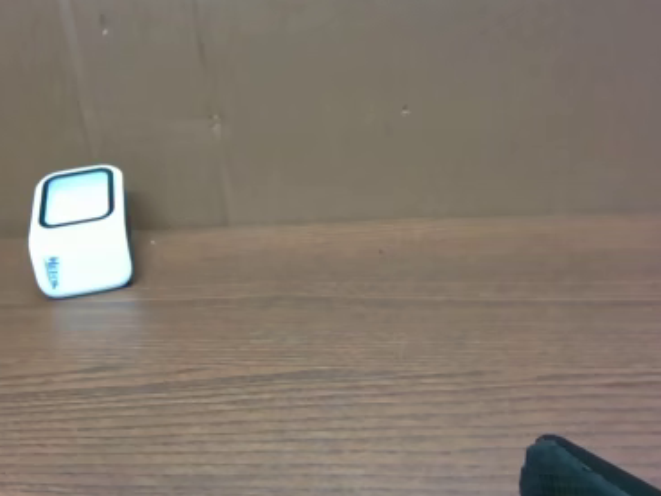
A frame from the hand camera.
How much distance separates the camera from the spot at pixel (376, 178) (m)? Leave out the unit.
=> 0.618
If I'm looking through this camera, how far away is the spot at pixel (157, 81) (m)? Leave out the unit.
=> 0.586
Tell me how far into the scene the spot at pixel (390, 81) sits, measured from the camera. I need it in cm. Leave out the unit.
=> 57.4
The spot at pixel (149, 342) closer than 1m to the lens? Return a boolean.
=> true
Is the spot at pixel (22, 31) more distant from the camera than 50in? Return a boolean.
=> false
